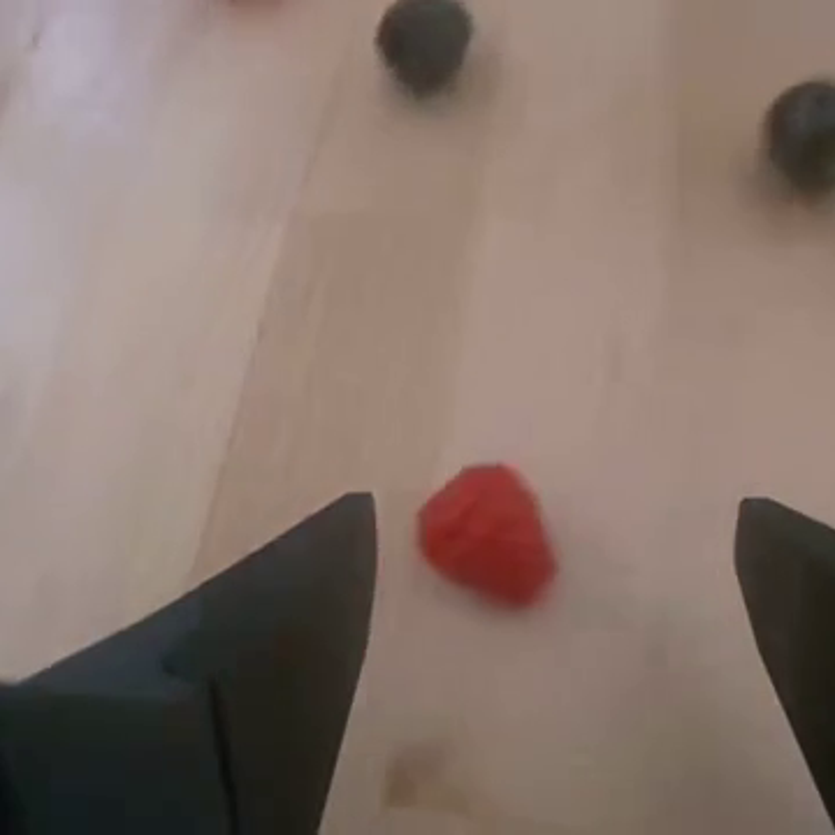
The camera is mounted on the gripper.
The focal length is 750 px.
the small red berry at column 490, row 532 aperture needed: 2.9 centimetres.
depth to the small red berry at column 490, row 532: 13.8 centimetres.
